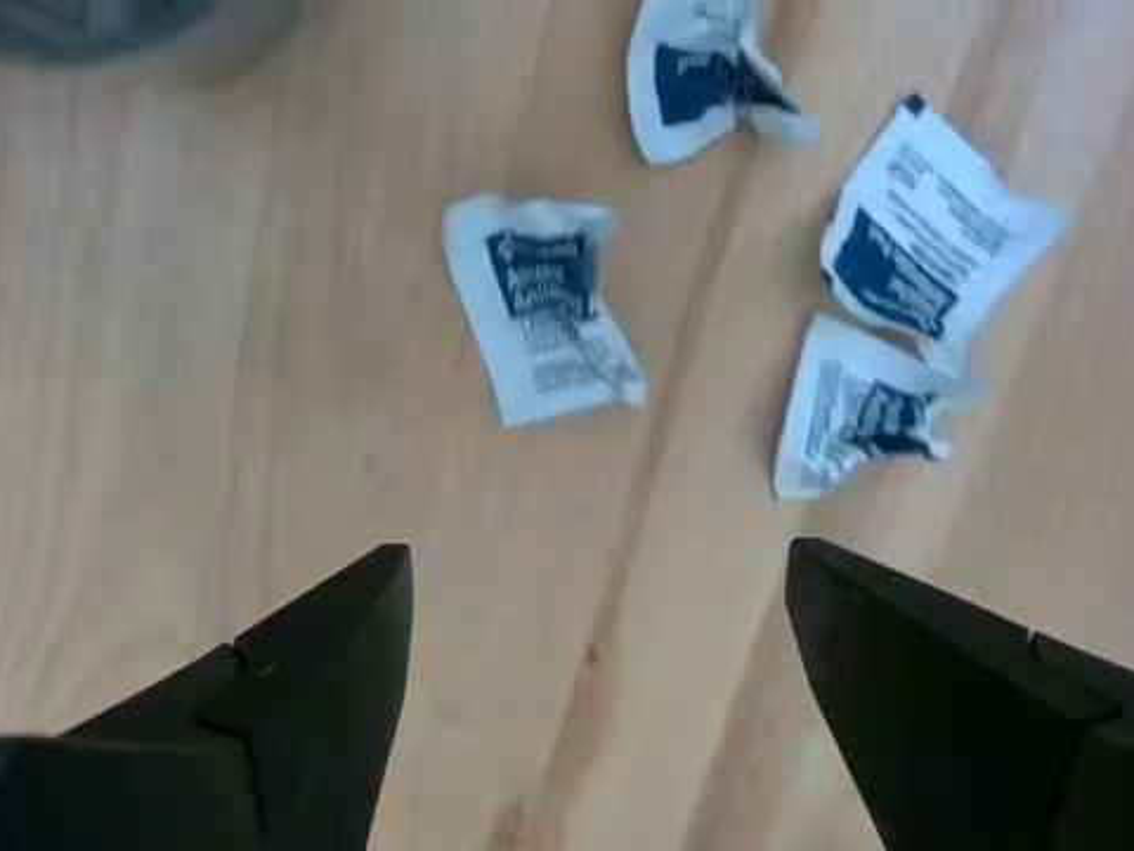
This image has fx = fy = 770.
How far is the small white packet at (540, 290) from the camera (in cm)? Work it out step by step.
Physical span: about 4.6 cm
Endpoints: (524, 202), (564, 414)
Apparent span = sqrt((564 - 524)^2 + (414 - 202)^2) = 216 px
Depth = focal length * physical span / apparent span = 770 * 4.6 / 216 = 16.4 cm
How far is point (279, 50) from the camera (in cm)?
14.0
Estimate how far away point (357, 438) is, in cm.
16.4
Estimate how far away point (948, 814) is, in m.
0.072
